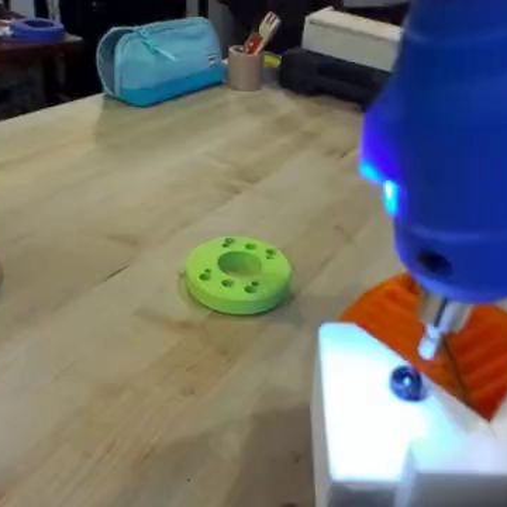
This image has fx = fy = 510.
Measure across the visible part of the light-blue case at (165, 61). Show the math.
True size ≈ 20.1 cm
Endpoints: (97, 70), (220, 54)
Size in the image = √((220 - 97)² + (70 - 54)²) = 124 px
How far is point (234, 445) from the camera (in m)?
0.31
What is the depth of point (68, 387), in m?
0.33
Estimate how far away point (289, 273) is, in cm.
43.1
